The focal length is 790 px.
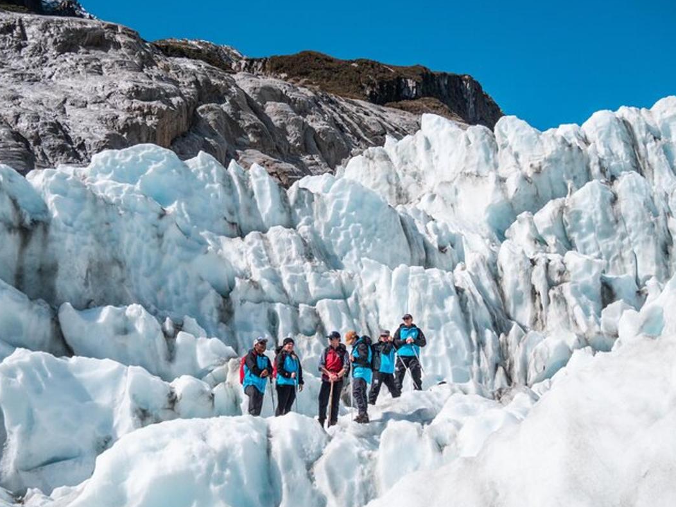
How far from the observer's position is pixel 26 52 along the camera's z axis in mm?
40726

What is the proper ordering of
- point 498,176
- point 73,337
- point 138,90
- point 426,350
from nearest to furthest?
point 73,337, point 426,350, point 498,176, point 138,90

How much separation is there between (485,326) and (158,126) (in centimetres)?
2112

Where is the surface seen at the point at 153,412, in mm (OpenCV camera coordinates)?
(-3384, 2920, 14475)

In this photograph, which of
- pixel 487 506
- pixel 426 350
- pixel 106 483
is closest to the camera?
pixel 487 506

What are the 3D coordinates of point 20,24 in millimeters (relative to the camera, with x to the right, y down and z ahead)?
(-16995, -12264, 42382)

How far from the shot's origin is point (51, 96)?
37.8m

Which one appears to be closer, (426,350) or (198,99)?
(426,350)

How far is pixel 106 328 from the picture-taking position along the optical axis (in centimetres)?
1719

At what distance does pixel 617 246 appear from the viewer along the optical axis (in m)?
29.0

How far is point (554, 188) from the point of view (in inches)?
1268

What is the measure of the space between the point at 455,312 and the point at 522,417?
1025 centimetres

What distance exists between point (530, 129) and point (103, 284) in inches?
833

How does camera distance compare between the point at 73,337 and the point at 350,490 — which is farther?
the point at 73,337

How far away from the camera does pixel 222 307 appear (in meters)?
21.0

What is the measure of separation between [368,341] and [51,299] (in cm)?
833

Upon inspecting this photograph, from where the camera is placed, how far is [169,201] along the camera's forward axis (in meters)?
23.2

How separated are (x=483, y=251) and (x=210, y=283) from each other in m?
10.0

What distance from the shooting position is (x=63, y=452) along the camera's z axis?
1346cm

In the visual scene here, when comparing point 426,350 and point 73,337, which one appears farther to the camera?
point 426,350

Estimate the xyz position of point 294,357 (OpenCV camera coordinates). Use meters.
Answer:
(-0.72, 1.74, 13.29)

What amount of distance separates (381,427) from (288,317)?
925 centimetres

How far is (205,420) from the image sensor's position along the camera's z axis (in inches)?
422
